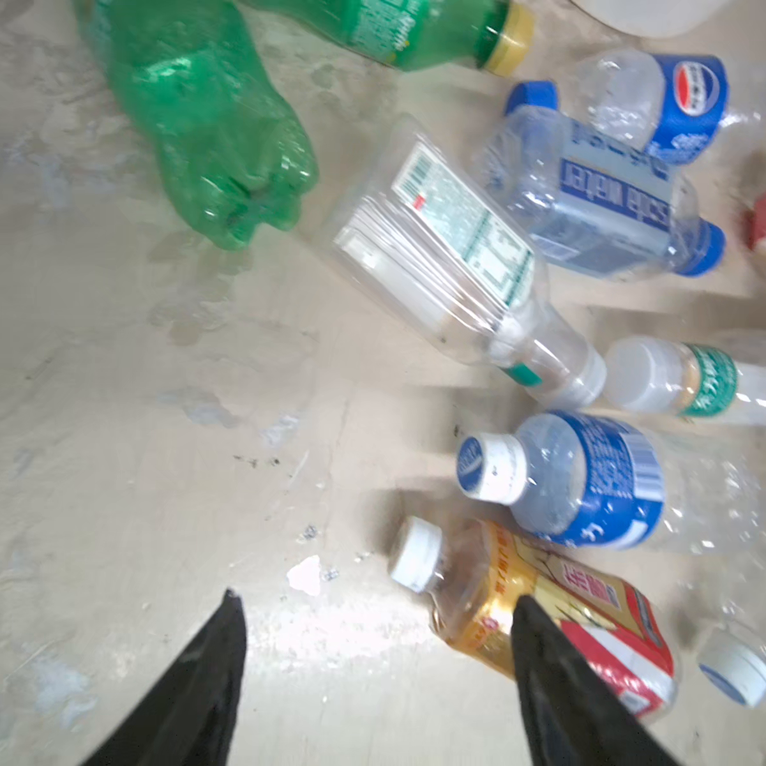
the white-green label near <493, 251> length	7.5 cm.
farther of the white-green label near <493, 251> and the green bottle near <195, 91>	The white-green label.
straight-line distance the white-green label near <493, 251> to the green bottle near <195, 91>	13.0 cm.
